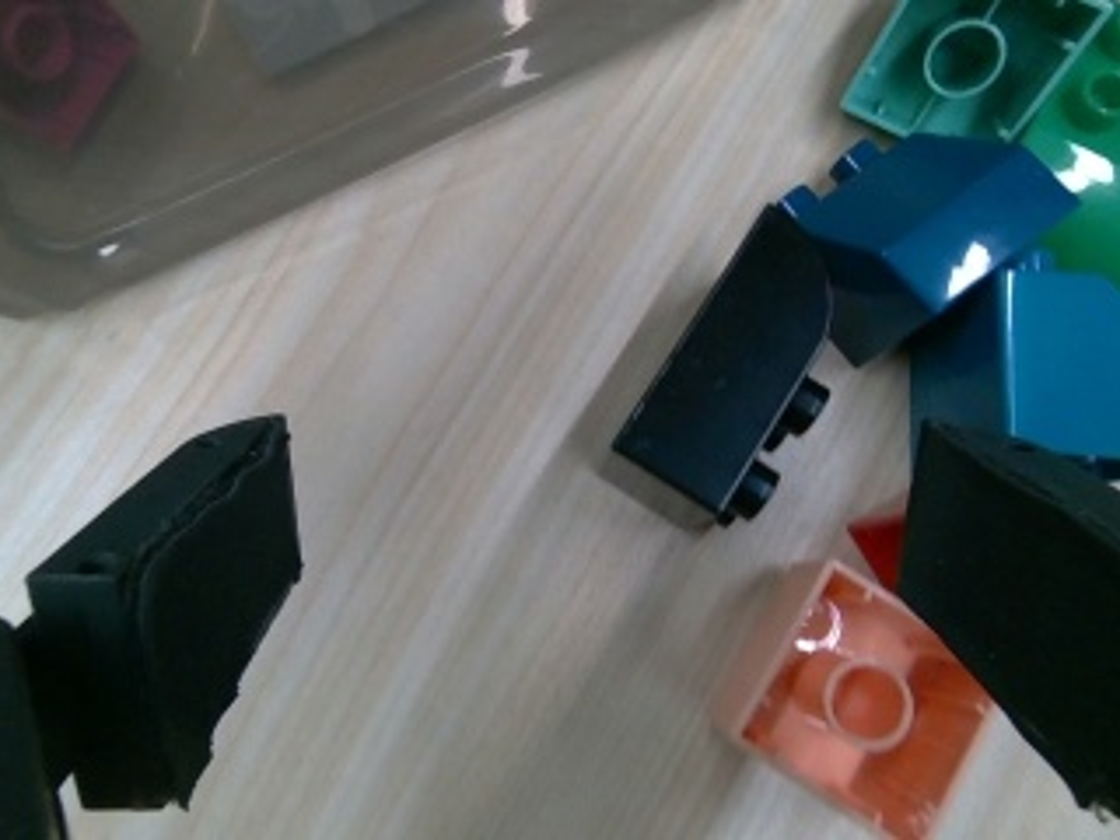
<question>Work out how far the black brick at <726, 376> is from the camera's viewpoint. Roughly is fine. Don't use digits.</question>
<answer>Twelve centimetres</answer>
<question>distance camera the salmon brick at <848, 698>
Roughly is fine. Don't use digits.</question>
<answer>Twelve centimetres</answer>
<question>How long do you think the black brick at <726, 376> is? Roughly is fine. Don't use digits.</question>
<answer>Four centimetres</answer>
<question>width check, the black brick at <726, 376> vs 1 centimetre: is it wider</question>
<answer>Yes</answer>
